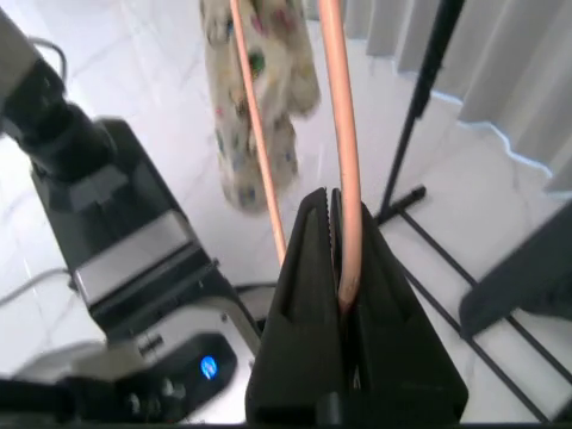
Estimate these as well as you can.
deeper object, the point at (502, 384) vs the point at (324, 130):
the point at (324, 130)
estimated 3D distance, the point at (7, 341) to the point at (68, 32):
144.0 cm
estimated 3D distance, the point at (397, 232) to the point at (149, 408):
100.0 cm
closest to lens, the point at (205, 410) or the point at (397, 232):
the point at (205, 410)
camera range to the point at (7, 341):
107.3 cm
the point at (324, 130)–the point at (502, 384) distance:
101.6 cm
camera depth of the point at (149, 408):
38.5 cm
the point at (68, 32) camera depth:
181.2 cm
